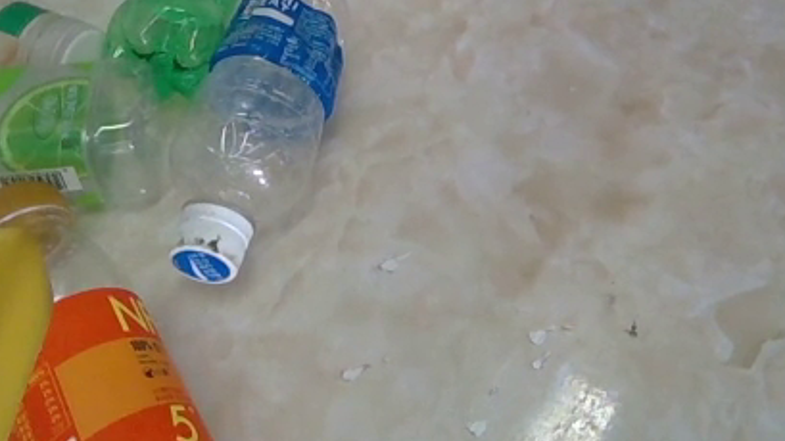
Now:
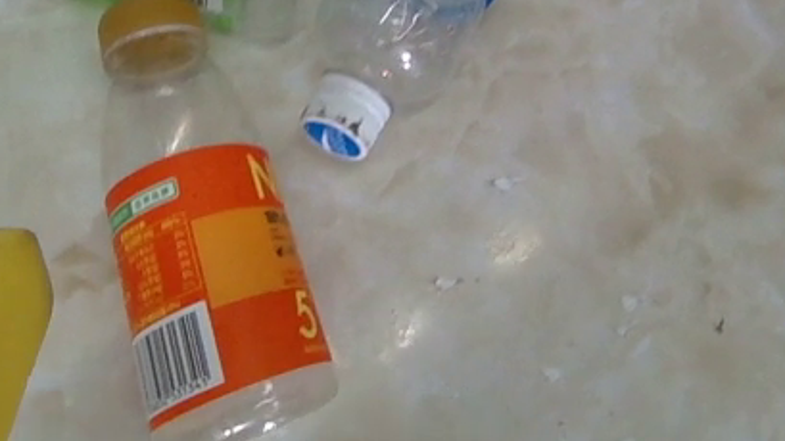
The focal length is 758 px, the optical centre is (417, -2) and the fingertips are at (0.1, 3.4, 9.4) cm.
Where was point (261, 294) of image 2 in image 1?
[131, 414]
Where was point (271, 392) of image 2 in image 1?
out of view
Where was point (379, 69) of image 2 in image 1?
[235, 192]
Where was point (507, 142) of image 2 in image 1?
[386, 227]
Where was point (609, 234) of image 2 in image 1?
[504, 279]
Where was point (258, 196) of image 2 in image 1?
[122, 329]
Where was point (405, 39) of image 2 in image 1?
[245, 155]
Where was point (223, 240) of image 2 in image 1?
[87, 376]
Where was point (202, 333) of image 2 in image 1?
out of view
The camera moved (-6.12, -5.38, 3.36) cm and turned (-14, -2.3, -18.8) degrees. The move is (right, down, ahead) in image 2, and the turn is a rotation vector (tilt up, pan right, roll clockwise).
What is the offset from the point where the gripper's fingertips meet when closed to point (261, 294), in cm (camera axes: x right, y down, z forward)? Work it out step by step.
Same point in image 1: (131, 414)
Lens distortion: small
Without the rotation = (131, 414) rotated by (14, 2.3, 18.8) degrees = (107, 101)
Disparity in y = 101 - 294 = -193 px
Pixels from centre = 101 - (-2) = 103 px
Depth = (focal length * move down - pixels from centre * move ahead) / disparity = (758 * (-5.38) - 103 * 3.36) / (-193) = (-4078.04 - 346.08) / (-193) = -4424.12 / (-193) = 22.9 cm
Right of the camera = (x - centre x) * depth / focal length = (261 - 417) * 22.9 / 758 = -4.7 cm
Down from the camera = (y - centre y) * depth / focal length = (294 - (-2)) * 22.9 / 758 = 8.9 cm
From the fingertips = (right, down, depth) - fingertips = (-4.7, 8.9, 22.9) - (0.1, 3.4, 9.4) = (-4.8, 5.5, 13.5) cm
Between the fingers? no
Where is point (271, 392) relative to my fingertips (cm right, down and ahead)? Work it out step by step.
Same point in image 1: out of view, so can't triangulate
Depth ~ 22.0 cm
Right of the camera = (x - centre x) * depth / focal length = (271 - 417) * 22.0 / 758 = -4.2 cm
Down from the camera = (y - centre y) * depth / focal length = (392 - (-2)) * 22.0 / 758 = 11.4 cm
From the fingertips = (right, down, depth) - fingertips = (-4.2, 11.4, 22.0) - (0.1, 3.4, 9.4) = (-4.3, 8.0, 12.6) cm
Between the fingers? no
